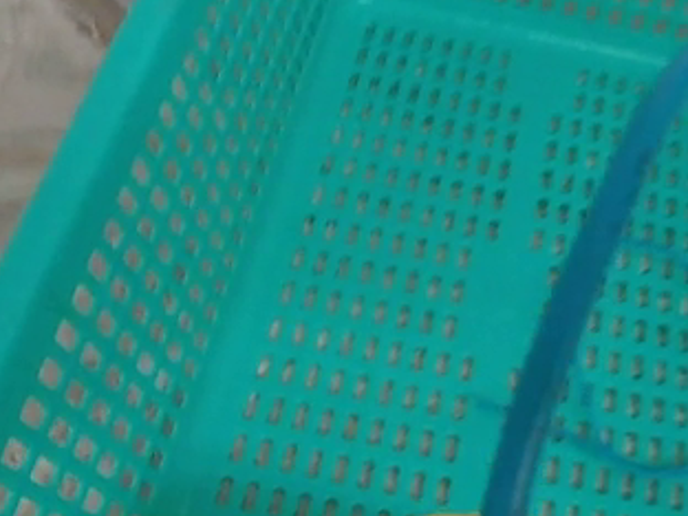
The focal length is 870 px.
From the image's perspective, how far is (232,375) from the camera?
0.32 meters

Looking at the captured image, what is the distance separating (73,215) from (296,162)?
0.14 metres

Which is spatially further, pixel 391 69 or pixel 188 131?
pixel 391 69

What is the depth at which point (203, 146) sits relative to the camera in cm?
29.2

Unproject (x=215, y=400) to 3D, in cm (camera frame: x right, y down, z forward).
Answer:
(-4.4, 4.9, 31.0)

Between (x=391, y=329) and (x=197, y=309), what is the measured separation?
7.1cm

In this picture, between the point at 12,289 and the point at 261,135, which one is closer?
the point at 12,289

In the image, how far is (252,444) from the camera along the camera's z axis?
30.4cm

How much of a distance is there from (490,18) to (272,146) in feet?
0.41

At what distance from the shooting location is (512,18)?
0.39 metres

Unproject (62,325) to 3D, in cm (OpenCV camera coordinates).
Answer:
(-7.1, 1.7, 23.3)

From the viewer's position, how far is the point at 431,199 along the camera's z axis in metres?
0.35

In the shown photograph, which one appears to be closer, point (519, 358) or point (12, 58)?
point (519, 358)

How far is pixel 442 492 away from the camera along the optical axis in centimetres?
29.8

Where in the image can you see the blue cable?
[567,347]

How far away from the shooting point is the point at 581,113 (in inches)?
14.62

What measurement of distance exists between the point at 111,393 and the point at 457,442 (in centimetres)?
11.9

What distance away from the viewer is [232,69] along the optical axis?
0.30 m
